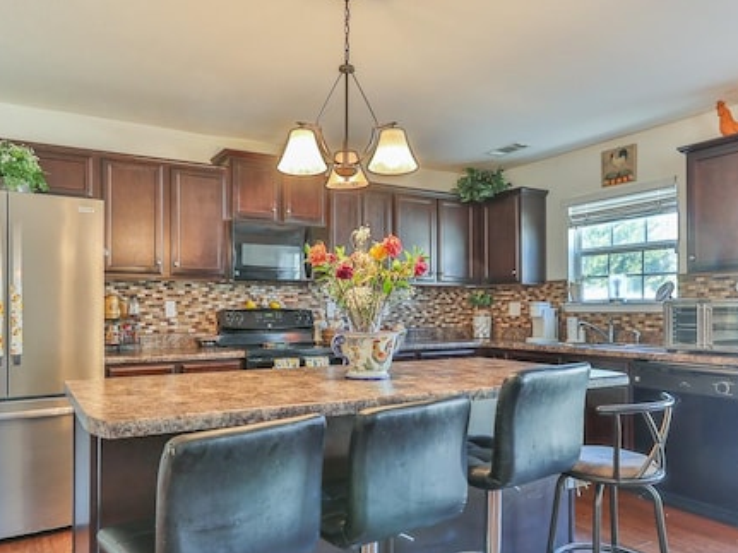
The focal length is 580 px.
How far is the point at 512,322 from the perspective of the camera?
17.6 ft

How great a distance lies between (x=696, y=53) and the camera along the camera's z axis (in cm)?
308

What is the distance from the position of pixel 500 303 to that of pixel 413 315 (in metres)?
0.84

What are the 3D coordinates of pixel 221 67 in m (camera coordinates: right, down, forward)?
(-0.80, -1.12, 3.17)

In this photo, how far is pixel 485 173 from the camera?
5.26 m

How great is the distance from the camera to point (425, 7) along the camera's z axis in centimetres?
259

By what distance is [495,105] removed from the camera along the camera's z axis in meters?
3.82

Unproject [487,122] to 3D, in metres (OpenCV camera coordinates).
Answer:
(0.83, -1.08, 4.17)

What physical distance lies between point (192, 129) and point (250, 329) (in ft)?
4.98

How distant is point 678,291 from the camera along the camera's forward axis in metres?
4.12

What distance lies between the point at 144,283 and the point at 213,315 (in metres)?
0.55

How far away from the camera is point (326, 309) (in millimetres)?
4804

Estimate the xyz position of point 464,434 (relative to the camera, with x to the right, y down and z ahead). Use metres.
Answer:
(0.26, 0.44, 1.60)

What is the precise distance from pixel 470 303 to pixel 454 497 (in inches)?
165

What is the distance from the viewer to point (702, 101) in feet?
12.4

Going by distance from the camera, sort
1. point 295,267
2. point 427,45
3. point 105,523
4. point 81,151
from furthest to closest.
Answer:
point 295,267 → point 81,151 → point 427,45 → point 105,523

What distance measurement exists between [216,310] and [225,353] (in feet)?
2.43

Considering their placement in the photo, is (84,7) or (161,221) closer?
(84,7)

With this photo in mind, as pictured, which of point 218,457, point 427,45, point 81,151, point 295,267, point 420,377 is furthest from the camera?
point 295,267

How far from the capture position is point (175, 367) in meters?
3.50

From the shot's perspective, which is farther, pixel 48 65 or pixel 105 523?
pixel 48 65

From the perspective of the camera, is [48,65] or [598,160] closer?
[48,65]

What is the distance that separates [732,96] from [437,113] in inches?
70.2
